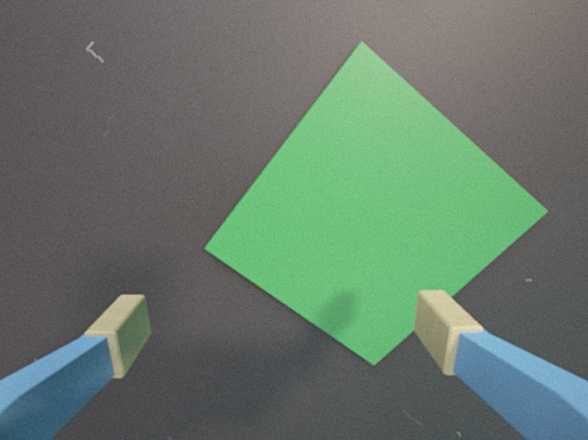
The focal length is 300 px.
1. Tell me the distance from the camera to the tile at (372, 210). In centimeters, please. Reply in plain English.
The photo places the tile at (372, 210) at a depth of 13.2 cm.
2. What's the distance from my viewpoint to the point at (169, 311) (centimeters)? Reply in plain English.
Along the camera's viewing axis, the point at (169, 311) is 15.1 cm out.
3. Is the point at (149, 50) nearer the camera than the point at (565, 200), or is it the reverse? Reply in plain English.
From the camera's viewpoint, the closer of the point at (149, 50) and the point at (565, 200) is the point at (149, 50).
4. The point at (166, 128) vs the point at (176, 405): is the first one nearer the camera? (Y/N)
Y.
